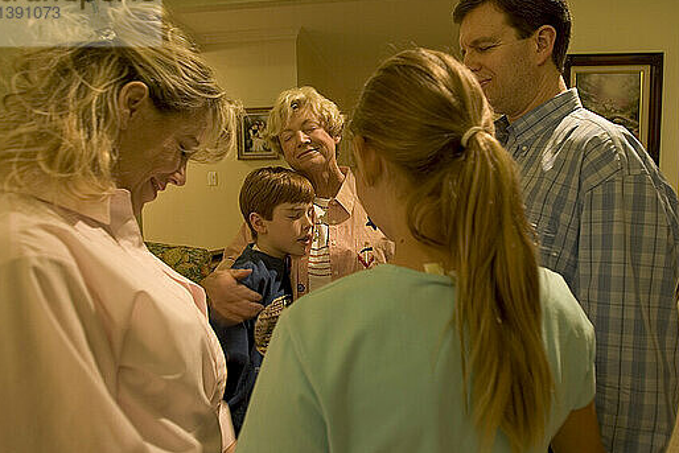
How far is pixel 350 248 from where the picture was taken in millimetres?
1081

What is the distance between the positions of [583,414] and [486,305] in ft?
0.74

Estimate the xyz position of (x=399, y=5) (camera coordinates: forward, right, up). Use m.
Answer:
(2.37, 0.28, 1.03)

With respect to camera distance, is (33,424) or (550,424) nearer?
(33,424)

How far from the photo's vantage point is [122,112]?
45 centimetres

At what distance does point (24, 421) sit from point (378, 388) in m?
0.24

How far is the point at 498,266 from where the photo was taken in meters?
0.38

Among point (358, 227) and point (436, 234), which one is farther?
point (358, 227)

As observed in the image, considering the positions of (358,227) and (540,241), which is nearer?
(540,241)

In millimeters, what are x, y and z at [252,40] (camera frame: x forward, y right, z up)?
(2003, -335, 725)

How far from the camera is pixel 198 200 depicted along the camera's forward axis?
37.1 inches

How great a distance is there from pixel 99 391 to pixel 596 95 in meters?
2.61

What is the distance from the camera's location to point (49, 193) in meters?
0.40

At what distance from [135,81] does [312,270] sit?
24.8 inches

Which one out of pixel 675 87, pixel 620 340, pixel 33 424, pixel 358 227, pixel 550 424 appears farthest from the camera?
pixel 675 87

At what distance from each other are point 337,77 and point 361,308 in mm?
1028

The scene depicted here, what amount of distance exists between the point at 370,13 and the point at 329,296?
2.41 meters

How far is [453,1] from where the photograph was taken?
2360 millimetres

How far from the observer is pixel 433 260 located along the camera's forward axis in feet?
1.32

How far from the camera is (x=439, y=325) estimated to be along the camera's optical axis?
14.9 inches

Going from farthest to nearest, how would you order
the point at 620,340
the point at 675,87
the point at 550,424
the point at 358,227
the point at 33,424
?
the point at 675,87 > the point at 358,227 > the point at 620,340 > the point at 550,424 > the point at 33,424

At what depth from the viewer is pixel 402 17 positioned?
2.46 metres

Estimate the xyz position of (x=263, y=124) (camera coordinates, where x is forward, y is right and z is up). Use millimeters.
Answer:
(1986, -291, 392)
